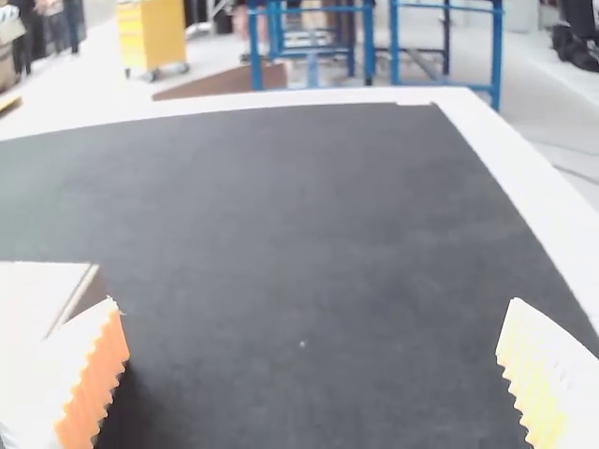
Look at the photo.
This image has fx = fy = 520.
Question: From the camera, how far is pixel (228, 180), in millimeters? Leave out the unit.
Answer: 660

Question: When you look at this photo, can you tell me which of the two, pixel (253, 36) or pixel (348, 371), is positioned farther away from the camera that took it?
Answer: pixel (253, 36)

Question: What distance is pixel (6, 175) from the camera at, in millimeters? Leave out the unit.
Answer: 761

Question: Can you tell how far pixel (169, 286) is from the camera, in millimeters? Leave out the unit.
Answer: 461

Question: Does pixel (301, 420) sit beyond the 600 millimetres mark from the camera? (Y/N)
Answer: N

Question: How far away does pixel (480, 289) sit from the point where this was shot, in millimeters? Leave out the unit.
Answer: 433

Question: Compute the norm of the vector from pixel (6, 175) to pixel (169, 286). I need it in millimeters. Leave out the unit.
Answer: 529

